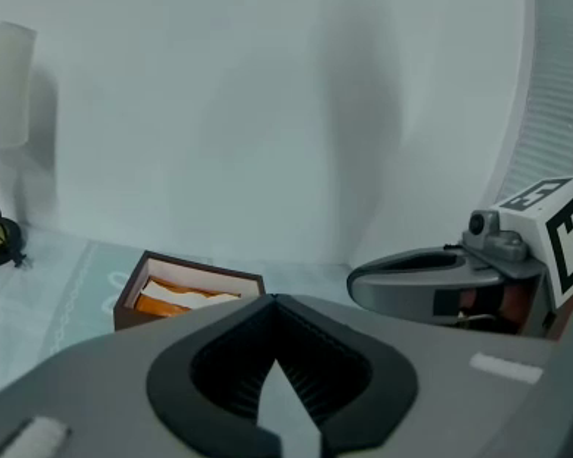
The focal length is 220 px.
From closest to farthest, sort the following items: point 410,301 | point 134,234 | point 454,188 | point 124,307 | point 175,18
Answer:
1. point 410,301
2. point 124,307
3. point 175,18
4. point 134,234
5. point 454,188

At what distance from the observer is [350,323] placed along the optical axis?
0.255 ft

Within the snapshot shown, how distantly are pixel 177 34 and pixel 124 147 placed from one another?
236 mm

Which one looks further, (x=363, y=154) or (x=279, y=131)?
(x=363, y=154)

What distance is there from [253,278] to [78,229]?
393mm

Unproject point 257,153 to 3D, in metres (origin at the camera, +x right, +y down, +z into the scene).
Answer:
(-0.062, -0.163, 0.455)

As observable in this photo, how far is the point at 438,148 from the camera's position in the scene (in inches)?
20.62

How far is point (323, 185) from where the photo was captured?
0.56 meters

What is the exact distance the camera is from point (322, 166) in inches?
21.04

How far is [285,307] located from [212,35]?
46.0cm

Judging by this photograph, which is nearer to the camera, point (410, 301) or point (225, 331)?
point (225, 331)

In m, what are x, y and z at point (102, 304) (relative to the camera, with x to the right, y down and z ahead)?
(-0.297, 0.135, 0.297)

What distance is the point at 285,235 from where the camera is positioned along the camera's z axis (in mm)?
594

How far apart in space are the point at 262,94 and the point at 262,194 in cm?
22.3

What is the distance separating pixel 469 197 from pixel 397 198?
0.675 feet

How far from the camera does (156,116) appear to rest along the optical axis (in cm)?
34.1

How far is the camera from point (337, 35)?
0.38 meters

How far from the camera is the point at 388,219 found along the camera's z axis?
653mm

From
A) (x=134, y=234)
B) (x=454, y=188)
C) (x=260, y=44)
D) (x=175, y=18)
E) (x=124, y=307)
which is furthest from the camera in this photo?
(x=454, y=188)

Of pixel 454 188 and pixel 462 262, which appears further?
pixel 454 188

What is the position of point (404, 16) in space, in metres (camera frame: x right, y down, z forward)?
(0.332, -0.558, 0.392)

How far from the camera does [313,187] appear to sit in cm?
55.5

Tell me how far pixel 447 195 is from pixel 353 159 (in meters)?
0.28
